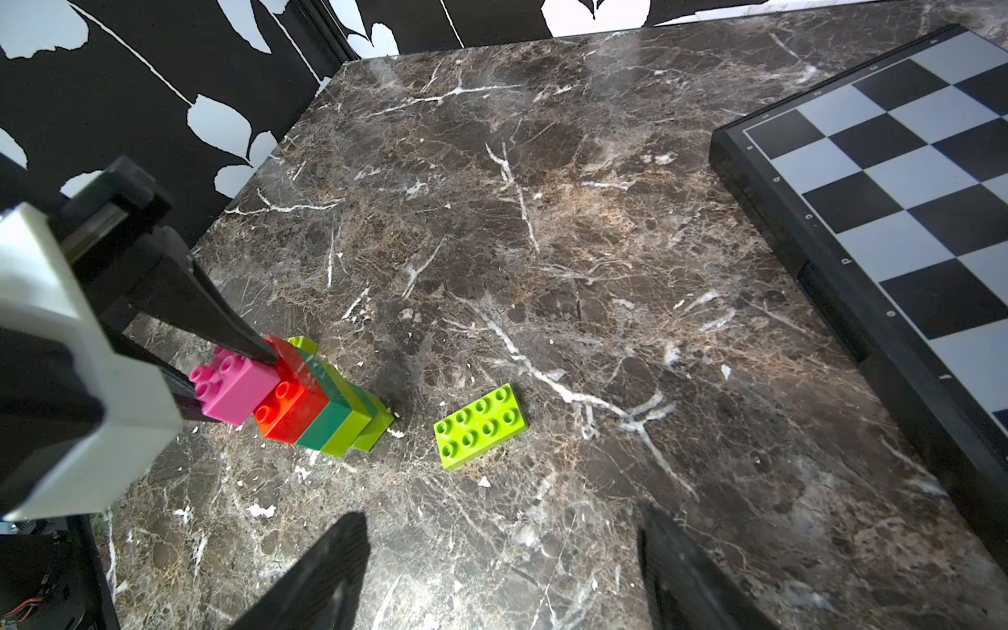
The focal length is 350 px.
Operator: Which sits in front relative to the camera, the marble table at pixel x=545, y=218 or the red block at pixel x=305, y=403?
a) the marble table
b) the red block
Robot: b
Operator: Give me a length estimate for the loose lime green plate at pixel x=479, y=426.
a) 13 centimeters
b) 6 centimeters
Robot: b
Operator: How wide is the loose lime green plate at pixel x=479, y=426, for grasping purposes?
a) 6 centimeters
b) 2 centimeters
c) 11 centimeters
d) 3 centimeters
Robot: d
